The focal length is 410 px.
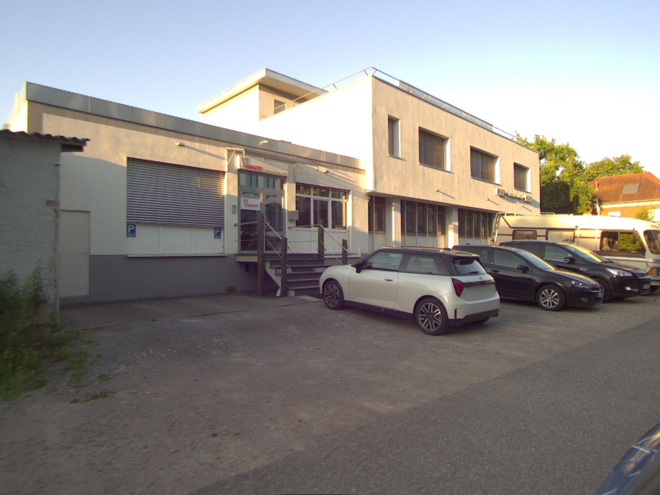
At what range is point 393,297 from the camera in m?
7.88

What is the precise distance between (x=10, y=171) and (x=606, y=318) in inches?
445

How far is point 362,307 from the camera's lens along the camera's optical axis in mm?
8848

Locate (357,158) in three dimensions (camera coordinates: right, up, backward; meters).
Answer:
(1.13, 3.55, -16.91)

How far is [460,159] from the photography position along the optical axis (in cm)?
2242

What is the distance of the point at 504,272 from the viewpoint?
11.0m

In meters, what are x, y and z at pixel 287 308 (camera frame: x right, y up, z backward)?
(-0.93, -1.26, -8.78)

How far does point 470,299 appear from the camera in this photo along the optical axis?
702 cm

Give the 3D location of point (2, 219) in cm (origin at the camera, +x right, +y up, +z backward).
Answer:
(-489, 41, -595)

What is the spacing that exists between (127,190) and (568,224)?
14697mm

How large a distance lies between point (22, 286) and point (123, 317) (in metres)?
2.17

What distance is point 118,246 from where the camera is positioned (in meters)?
10.4

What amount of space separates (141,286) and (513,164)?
24776 millimetres

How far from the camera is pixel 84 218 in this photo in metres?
9.90

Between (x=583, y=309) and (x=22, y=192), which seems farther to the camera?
(x=583, y=309)

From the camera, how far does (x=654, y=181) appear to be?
4082 centimetres

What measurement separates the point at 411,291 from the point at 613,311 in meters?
5.64

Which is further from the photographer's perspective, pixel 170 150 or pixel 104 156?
pixel 170 150

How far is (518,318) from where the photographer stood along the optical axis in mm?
8670

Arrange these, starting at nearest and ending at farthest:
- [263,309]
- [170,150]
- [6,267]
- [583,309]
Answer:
[6,267] → [263,309] → [583,309] → [170,150]

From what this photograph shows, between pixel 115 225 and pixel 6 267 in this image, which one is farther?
pixel 115 225

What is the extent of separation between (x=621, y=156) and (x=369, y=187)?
5906 cm

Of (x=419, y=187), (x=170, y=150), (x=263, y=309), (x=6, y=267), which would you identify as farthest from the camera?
(x=419, y=187)
